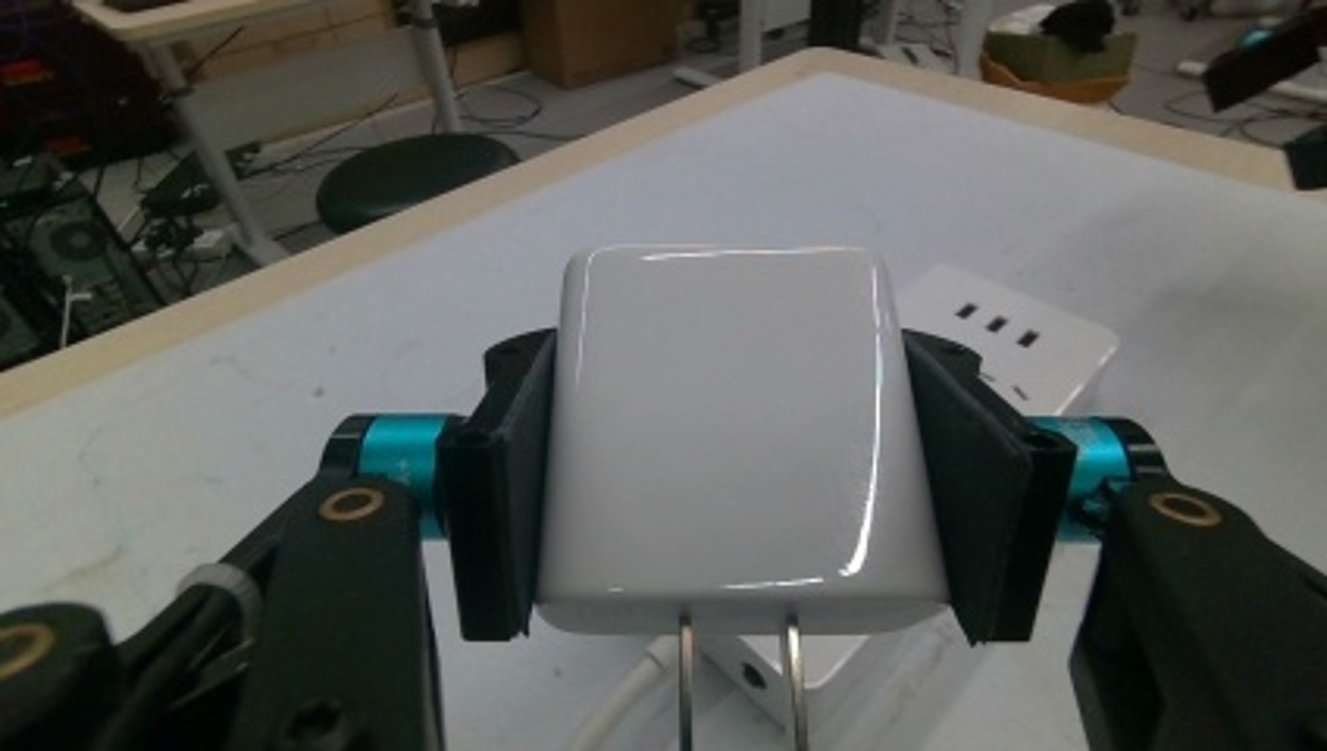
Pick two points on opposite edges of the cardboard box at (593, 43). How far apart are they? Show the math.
Actual size ~ 57.2 cm
Edge pixels: (527, 43), (674, 43)
Apparent size = 674 - 527 = 147 px
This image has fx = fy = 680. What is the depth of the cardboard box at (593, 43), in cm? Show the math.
Depth = focal length * actual size / apparent size = 680 * 57.2 / 147 = 264.6 cm
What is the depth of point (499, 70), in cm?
259.1
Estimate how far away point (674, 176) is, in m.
0.475
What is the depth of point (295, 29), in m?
1.943
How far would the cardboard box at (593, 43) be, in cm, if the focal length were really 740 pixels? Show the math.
Depth = focal length * actual size / apparent size = 740 * 57.2 / 147 = 287.9 cm
